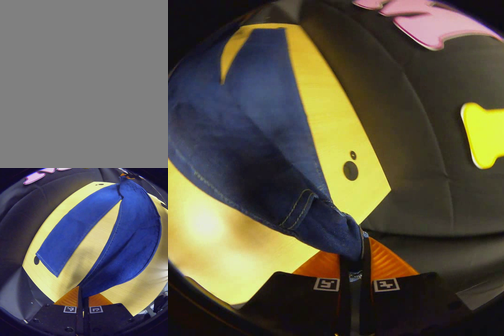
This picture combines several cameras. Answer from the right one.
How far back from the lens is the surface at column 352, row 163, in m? approx. 0.406m
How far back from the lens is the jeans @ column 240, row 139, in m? approx. 0.202m
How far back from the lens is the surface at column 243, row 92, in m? approx. 0.216m
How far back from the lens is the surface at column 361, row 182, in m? approx. 0.416m
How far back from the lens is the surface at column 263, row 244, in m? approx. 0.200m
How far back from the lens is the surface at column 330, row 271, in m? approx. 0.071m
